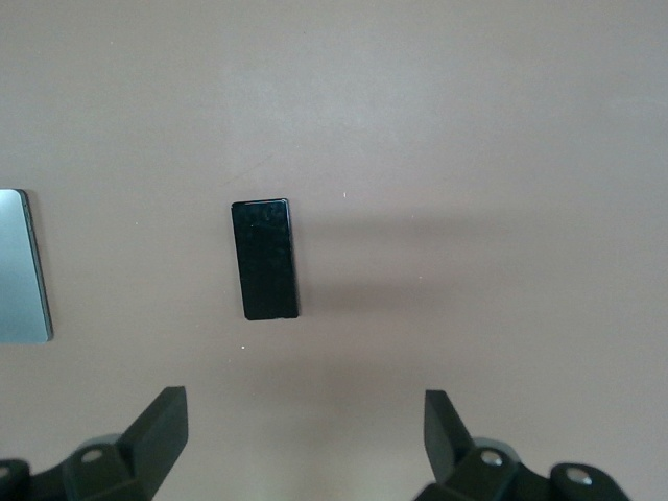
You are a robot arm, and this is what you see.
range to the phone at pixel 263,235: 20.2 inches
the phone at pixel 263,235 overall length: 6.2 inches
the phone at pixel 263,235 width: 2.8 inches
